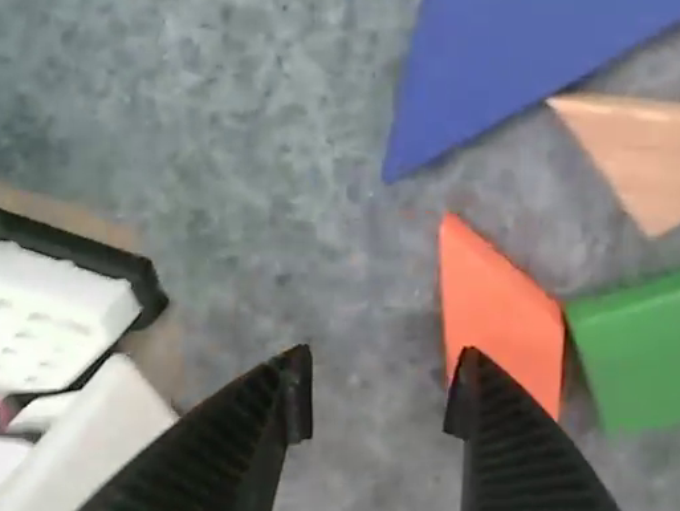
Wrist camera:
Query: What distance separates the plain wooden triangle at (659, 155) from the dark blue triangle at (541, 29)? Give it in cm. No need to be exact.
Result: A straight line from the plain wooden triangle at (659, 155) to the dark blue triangle at (541, 29) would be 3 centimetres long.
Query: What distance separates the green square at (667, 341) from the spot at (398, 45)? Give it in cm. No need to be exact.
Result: A straight line from the green square at (667, 341) to the spot at (398, 45) would be 8 centimetres long.
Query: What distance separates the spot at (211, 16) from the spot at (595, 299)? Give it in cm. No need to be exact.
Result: A straight line from the spot at (211, 16) to the spot at (595, 299) would be 10 centimetres long.
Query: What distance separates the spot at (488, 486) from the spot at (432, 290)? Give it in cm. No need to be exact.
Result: A straight line from the spot at (488, 486) to the spot at (432, 290) would be 6 centimetres long.
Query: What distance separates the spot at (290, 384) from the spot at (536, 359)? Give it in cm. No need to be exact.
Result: A straight line from the spot at (290, 384) to the spot at (536, 359) would be 5 centimetres long.
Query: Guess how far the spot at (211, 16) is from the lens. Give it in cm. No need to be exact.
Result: In this image, the depth of the spot at (211, 16) is roughly 12 centimetres.
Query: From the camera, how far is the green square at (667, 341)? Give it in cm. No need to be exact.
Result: The camera sees the green square at (667, 341) at a depth of 12 centimetres.
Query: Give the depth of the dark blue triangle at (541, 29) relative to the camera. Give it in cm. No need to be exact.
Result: The estimated depth of the dark blue triangle at (541, 29) from the camera is 10 centimetres.
